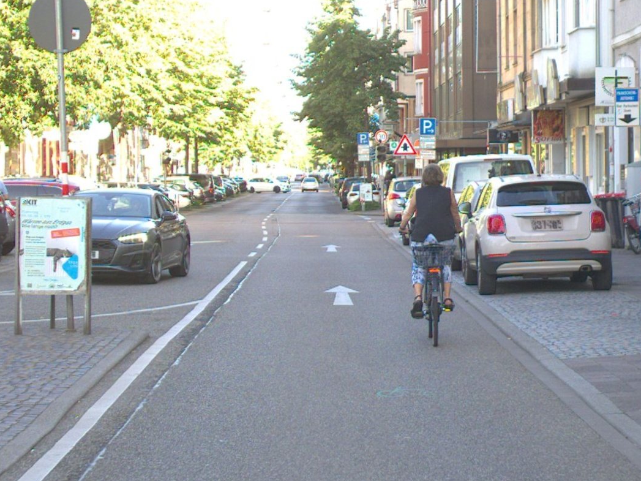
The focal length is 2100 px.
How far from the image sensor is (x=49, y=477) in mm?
10939

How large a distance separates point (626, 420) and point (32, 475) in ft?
15.4

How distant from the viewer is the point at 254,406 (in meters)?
14.3

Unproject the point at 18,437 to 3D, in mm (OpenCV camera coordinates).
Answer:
(-1778, 1151, 12466)

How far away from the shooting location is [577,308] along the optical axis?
24.7 meters

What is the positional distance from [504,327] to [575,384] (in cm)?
633

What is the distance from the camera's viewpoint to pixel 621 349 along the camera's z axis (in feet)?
62.0

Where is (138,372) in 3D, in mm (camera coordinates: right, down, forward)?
(-1429, 1024, 16551)

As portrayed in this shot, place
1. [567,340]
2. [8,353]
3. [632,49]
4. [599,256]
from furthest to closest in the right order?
1. [632,49]
2. [599,256]
3. [567,340]
4. [8,353]

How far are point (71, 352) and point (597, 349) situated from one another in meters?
4.72

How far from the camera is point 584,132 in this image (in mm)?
55110

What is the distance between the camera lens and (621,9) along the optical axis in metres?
46.6

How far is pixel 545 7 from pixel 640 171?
65.9ft

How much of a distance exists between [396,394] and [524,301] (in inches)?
460

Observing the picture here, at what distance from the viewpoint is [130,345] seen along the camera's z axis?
61.5ft

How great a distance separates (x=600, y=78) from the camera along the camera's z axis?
47601mm

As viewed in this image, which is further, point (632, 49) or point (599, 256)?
point (632, 49)

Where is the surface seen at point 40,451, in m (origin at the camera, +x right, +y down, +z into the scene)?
(-1.58, 1.18, 11.92)

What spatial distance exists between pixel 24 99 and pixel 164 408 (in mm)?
42214

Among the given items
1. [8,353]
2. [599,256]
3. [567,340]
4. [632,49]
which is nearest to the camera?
[8,353]

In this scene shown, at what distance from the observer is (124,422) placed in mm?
13345

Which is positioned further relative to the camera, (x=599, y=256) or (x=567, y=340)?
(x=599, y=256)
